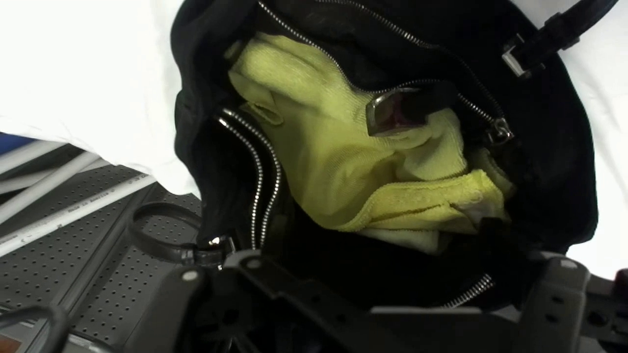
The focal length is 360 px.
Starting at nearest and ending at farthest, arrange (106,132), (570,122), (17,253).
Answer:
(570,122) → (106,132) → (17,253)

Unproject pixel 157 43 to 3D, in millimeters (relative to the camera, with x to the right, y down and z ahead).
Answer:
(-145, -124, 330)

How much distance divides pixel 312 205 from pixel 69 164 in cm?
87.0

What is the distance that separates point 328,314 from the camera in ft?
0.282

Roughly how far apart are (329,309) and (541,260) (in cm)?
8.2

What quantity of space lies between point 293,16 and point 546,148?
0.564 feet

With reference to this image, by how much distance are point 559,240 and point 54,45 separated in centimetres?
45.6

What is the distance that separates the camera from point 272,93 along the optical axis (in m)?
0.301

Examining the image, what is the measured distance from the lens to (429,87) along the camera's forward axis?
9.79 inches

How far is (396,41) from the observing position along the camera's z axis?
229 millimetres

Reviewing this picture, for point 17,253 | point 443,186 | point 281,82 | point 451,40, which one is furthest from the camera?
point 17,253

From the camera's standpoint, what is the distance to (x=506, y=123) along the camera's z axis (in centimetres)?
23.1

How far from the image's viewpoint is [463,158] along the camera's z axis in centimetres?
24.4

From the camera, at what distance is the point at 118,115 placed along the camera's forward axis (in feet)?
1.278

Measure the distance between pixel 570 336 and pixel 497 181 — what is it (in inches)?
7.46

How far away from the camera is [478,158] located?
258 mm

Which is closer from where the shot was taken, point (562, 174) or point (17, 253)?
point (562, 174)

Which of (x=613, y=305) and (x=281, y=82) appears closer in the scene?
(x=613, y=305)

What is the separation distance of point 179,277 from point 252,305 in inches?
0.92

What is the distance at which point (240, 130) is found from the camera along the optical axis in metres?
0.188

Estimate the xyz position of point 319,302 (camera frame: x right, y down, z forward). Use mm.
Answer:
(1, 31, 90)

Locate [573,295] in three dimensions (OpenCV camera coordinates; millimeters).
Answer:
(67, 30, 94)

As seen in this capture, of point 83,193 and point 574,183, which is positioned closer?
point 574,183
